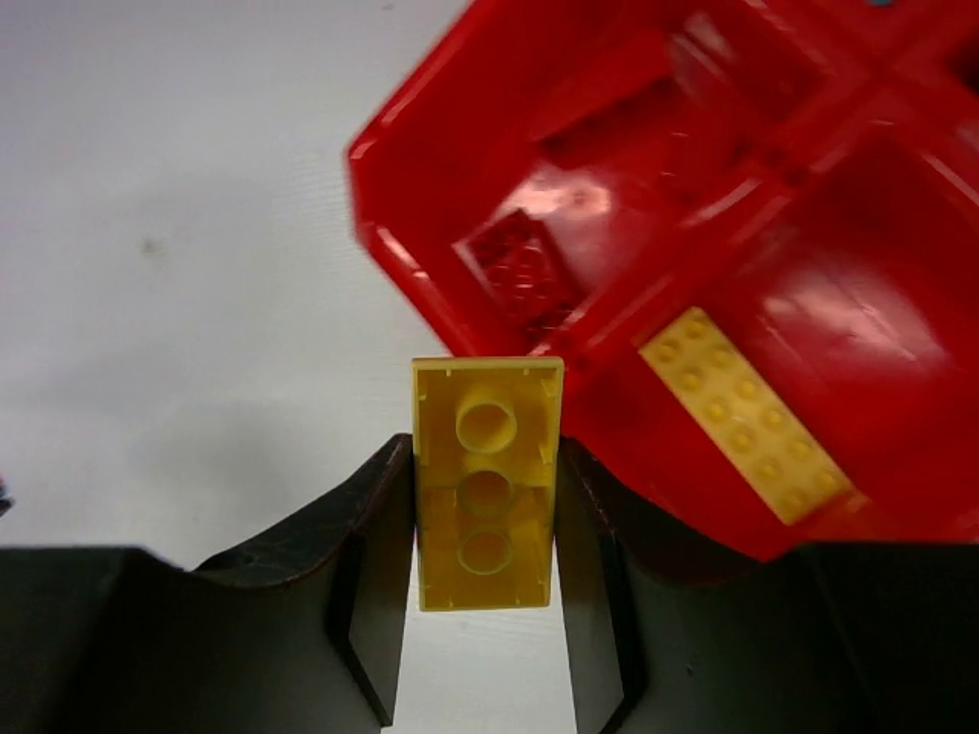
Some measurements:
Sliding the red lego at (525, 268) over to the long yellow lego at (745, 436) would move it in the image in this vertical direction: down.
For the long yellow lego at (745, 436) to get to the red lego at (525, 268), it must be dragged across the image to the left.
